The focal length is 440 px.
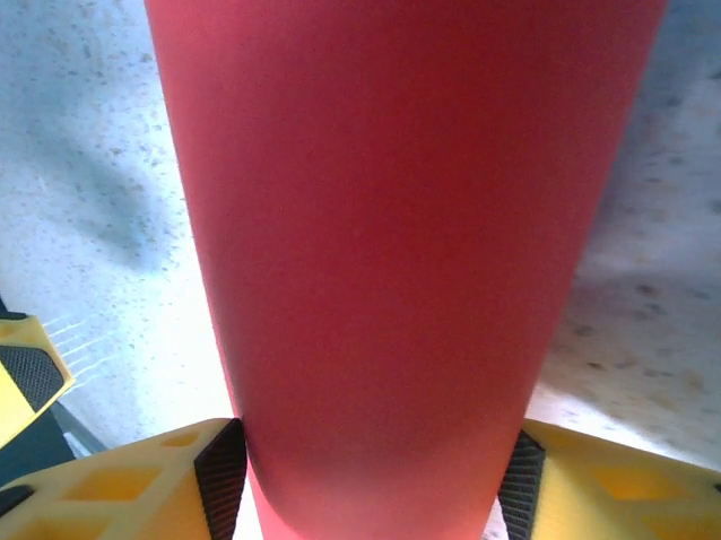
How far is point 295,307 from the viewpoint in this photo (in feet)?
0.217

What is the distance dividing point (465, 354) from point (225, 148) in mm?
45

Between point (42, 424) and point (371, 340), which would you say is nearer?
point (371, 340)

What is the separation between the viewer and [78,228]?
26.2cm

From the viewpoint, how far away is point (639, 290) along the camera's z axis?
8.1 centimetres

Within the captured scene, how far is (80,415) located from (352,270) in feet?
1.966

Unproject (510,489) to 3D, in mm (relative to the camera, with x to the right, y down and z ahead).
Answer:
(29, 42, 83)

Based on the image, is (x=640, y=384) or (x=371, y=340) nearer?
(x=371, y=340)

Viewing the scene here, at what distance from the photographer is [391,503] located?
0.274ft

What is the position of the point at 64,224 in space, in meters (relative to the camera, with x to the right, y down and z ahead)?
(-0.186, -0.029, 0.276)

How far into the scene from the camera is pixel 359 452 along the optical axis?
0.077m

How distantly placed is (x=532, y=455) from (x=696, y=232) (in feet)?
0.150

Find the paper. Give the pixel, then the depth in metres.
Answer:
(383, 224), 0.057 metres

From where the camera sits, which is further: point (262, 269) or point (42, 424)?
point (42, 424)

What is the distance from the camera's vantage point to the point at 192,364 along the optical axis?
0.230 meters

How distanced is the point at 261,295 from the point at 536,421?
0.188 ft

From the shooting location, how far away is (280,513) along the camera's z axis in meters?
0.096

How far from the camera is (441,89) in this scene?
0.164ft
